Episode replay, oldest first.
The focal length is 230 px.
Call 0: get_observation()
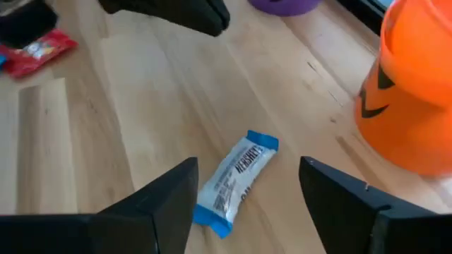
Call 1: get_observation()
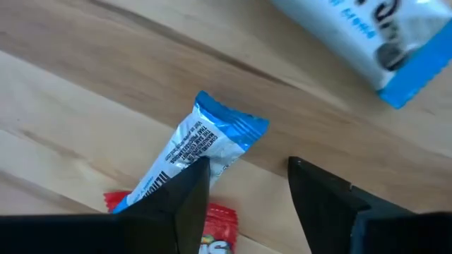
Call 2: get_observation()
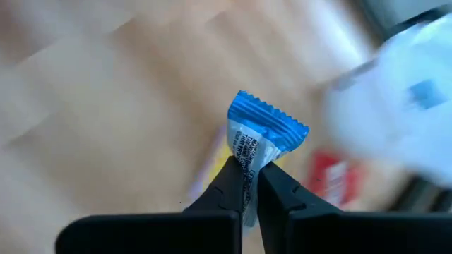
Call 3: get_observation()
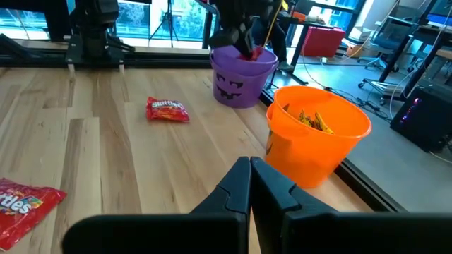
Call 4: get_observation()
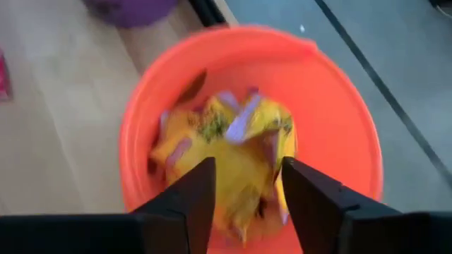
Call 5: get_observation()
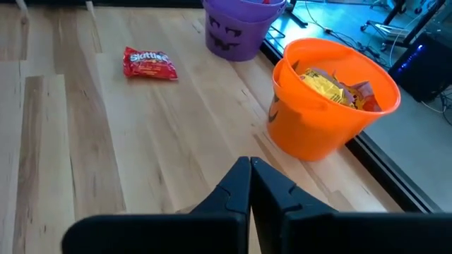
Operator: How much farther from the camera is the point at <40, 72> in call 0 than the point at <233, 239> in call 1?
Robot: 114 mm
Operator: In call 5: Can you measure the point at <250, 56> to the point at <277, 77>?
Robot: 186 mm
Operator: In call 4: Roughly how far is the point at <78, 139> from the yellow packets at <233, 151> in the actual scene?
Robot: 161 mm
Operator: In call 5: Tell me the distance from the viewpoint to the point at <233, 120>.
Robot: 343 mm
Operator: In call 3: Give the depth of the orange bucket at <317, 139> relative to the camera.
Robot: 291 mm
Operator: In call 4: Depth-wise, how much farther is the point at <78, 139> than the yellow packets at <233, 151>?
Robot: 74 mm
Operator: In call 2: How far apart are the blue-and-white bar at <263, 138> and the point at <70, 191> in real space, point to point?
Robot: 197 mm
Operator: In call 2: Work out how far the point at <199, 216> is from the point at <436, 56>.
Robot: 284 mm
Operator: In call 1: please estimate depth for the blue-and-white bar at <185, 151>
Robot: 101 mm
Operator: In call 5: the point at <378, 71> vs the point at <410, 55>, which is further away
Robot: The point at <410, 55>
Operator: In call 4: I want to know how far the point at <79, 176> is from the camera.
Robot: 200 mm
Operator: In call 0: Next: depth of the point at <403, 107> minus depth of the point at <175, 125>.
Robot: -62 mm
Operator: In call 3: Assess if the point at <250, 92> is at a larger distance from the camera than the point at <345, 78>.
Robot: No
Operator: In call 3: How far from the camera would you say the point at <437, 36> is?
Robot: 2504 mm
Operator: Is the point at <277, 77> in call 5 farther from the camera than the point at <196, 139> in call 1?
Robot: Yes
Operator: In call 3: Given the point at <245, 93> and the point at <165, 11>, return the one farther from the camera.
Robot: The point at <165, 11>
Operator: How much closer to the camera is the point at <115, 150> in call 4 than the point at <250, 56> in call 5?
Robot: 243 mm
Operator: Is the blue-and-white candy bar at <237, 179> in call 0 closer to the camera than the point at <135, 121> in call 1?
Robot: No
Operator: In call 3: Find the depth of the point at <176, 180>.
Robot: 326 mm
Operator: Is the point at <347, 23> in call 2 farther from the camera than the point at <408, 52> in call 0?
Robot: Yes
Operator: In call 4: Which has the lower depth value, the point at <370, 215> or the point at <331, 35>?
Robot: The point at <370, 215>
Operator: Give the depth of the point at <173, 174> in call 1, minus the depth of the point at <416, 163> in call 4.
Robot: -1254 mm
